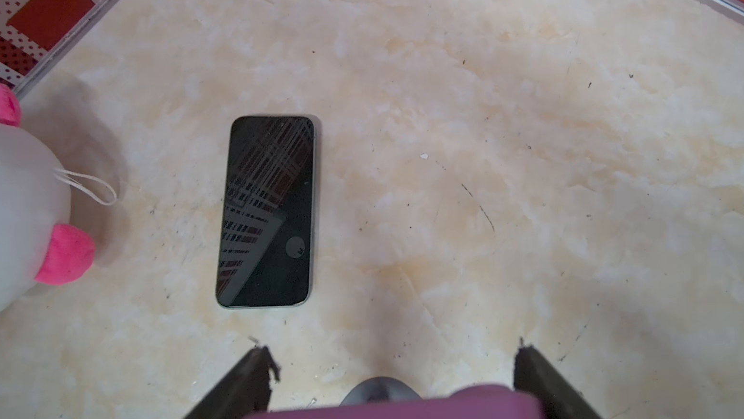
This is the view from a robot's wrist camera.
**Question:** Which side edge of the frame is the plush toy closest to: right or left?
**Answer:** Left.

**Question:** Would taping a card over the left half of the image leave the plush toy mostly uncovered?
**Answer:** No.

